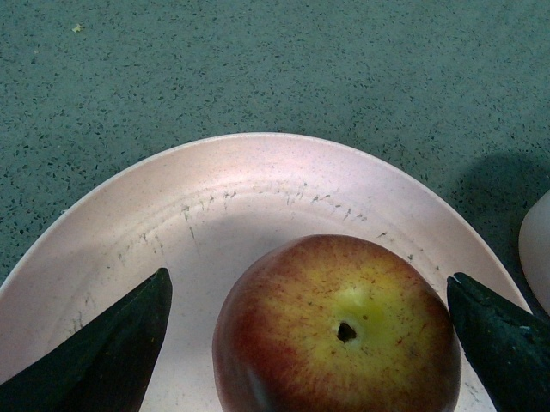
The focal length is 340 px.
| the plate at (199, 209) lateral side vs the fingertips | Left |
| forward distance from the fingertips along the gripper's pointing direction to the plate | 7.4 cm |
